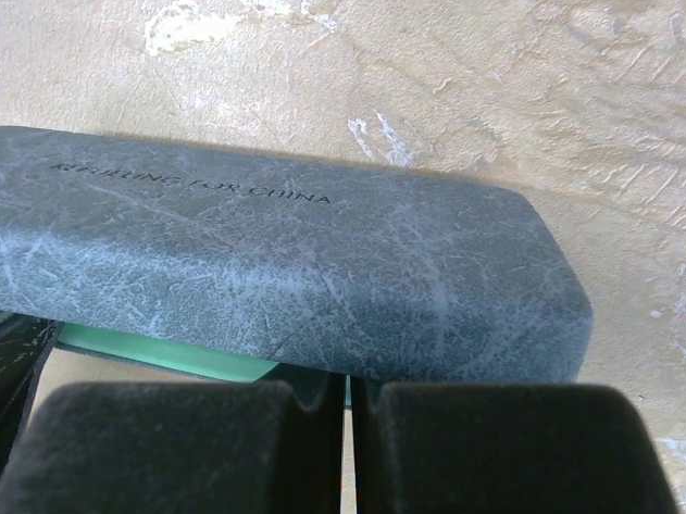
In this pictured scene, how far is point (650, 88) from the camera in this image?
0.118 metres

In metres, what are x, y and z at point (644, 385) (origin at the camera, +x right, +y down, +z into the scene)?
(0.102, 0.043, 0.140)

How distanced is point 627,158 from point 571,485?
0.411ft

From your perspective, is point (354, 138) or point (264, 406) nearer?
point (264, 406)

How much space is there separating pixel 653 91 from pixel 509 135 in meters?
0.040

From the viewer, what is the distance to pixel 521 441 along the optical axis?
0.031 meters

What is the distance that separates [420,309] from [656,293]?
0.111 m

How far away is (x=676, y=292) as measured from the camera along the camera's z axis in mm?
131

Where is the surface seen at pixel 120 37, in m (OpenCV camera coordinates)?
(-0.075, -0.074, 0.145)

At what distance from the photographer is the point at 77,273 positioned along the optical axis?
7.0cm

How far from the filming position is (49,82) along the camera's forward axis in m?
0.154

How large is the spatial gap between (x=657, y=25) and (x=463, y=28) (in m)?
0.051

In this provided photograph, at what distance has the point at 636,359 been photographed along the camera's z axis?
0.139m

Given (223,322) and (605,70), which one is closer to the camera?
(223,322)

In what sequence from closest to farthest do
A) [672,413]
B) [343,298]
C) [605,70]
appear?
1. [343,298]
2. [605,70]
3. [672,413]

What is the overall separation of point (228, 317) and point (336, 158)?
0.282 ft

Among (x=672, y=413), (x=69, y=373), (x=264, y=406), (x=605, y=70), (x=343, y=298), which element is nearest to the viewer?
(x=264, y=406)

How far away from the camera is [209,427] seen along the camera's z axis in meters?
0.033

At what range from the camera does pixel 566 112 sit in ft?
0.407

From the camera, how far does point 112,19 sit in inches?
5.66

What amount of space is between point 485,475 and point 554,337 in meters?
0.045

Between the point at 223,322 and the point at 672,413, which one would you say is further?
the point at 672,413

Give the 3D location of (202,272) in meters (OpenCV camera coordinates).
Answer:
(-0.022, 0.002, 0.068)
